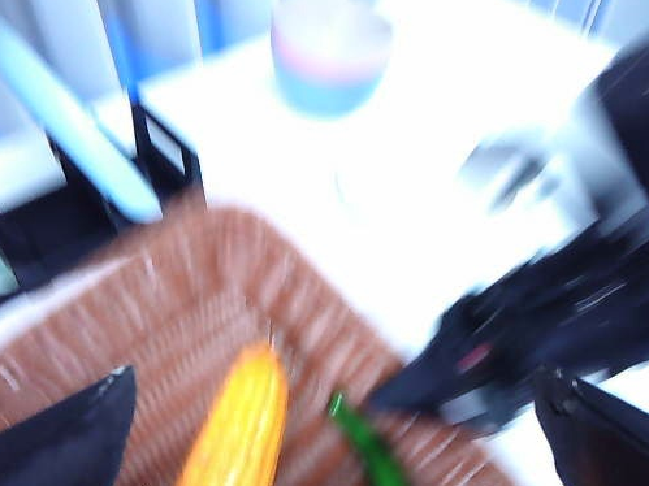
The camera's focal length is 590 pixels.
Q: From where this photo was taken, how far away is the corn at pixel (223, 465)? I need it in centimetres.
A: ~28.9 centimetres
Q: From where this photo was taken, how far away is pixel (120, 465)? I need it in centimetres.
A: ~10.2 centimetres
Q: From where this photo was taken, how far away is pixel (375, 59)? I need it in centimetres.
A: ~67.4 centimetres
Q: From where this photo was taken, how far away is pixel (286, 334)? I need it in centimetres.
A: ~42.7 centimetres
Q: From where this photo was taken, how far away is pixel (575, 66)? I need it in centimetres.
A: ~87.2 centimetres
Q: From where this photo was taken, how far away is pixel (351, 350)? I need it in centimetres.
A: ~38.2 centimetres
